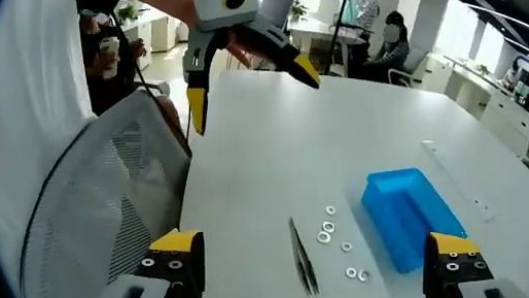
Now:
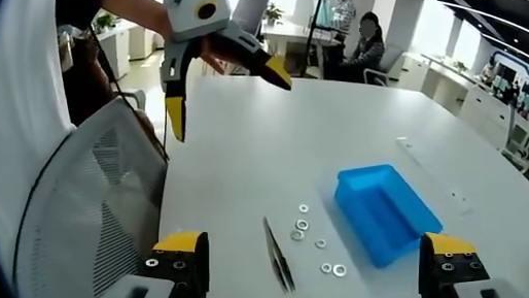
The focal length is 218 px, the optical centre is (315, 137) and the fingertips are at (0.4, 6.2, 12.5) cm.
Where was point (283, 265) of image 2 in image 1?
[308, 268]
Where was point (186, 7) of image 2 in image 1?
out of view
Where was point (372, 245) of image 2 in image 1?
[396, 251]
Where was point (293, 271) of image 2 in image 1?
[318, 274]
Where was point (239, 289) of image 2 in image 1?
[261, 290]
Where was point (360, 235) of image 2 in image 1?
[386, 240]
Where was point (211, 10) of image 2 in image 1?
[240, 1]
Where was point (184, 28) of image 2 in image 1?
[211, 17]
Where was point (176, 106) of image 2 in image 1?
[198, 98]
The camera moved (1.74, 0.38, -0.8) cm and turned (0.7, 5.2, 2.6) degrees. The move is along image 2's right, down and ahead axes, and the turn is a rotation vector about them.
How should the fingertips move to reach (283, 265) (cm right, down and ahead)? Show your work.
In image 1: (308, 268)
Lens distortion: too large to triangulate
Depth ≈ 24.9 cm
Right of the camera ≈ -4.2 cm
Down from the camera ≈ 16.8 cm
From the fingertips = (right, down, depth) - fingertips = (-4.2, 16.8, 24.9) - (0.4, 6.2, 12.5) = (-4.6, 10.6, 12.4) cm
Between the fingers? no
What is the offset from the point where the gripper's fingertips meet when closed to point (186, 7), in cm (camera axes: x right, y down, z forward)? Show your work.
In image 1: out of view, so can't triangulate
Depth ≈ 18.0 cm
Right of the camera ≈ -14.4 cm
Down from the camera ≈ -14.6 cm
From the fingertips = (right, down, depth) - fingertips = (-14.4, -14.6, 18.0) - (0.4, 6.2, 12.5) = (-14.8, -20.8, 5.5) cm
Between the fingers? no
